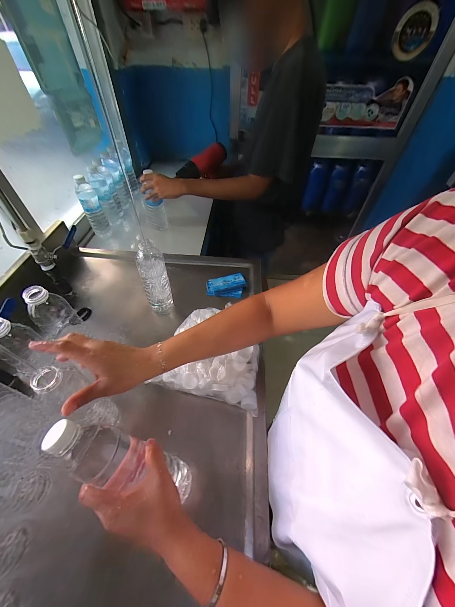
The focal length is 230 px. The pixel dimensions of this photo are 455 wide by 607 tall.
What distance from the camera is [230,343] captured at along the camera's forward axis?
380 mm

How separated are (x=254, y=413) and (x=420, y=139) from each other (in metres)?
1.434

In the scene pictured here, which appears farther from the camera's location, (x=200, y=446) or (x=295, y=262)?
(x=295, y=262)

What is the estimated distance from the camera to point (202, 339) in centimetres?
36.6

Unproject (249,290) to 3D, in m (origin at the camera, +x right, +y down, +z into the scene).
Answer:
(0.066, -0.040, 0.704)

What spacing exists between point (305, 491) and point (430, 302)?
206 millimetres

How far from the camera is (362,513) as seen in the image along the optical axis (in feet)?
0.556

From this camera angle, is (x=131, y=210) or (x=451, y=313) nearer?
(x=451, y=313)

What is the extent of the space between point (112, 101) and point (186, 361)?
1264 millimetres

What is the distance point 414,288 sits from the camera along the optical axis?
0.635 feet

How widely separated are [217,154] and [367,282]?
2.926ft

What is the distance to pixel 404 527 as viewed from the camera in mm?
148

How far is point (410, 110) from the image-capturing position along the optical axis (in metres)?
1.044

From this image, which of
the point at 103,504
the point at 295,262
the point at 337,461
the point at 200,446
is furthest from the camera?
the point at 295,262

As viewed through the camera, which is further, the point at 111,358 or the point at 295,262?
the point at 295,262

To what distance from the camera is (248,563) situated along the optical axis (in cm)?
26.4

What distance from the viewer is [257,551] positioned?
0.338 m

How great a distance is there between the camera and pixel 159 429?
443 millimetres

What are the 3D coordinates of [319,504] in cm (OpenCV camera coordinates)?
(8.1, 17.6, 20.2)

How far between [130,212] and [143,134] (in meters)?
0.493

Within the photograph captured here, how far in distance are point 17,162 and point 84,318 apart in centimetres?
42.8

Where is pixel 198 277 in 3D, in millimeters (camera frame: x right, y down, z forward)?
(-88, -77, 692)

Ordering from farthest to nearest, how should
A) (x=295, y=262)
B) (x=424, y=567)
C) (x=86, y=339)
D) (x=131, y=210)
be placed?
(x=295, y=262)
(x=131, y=210)
(x=86, y=339)
(x=424, y=567)
